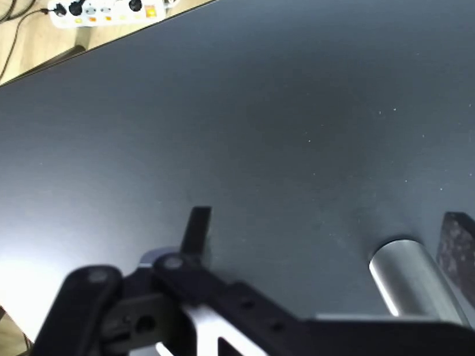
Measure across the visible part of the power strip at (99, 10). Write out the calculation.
Actual span ≈ 30.9 cm
Opposite edges: (48, 14), (164, 6)
Span in the image = √((164 - 48)² + (14 - 6)²) = 116 px
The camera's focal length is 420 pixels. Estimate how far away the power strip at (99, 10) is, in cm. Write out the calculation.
Distance from the camera = focal length × actual span / span in the image = 420 × 30.9 / 116 = 111.9 cm
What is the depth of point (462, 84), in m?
0.559
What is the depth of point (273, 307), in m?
0.091
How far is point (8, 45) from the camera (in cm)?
120.6
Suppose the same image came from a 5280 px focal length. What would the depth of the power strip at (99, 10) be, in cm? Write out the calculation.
Distance from the camera = focal length × actual span / span in the image = 5280 × 30.9 / 116 = 1406.5 cm
